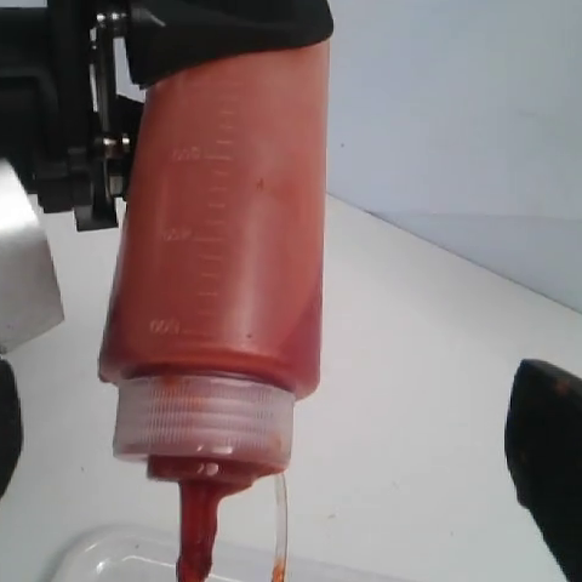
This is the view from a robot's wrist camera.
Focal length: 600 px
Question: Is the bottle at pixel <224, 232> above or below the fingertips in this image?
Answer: The bottle at pixel <224, 232> appears above the fingertips in the image.

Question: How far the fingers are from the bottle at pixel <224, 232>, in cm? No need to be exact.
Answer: The gap is 5 centimetres.

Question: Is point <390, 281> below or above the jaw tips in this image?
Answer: In the image, point <390, 281> is above the jaw tips.

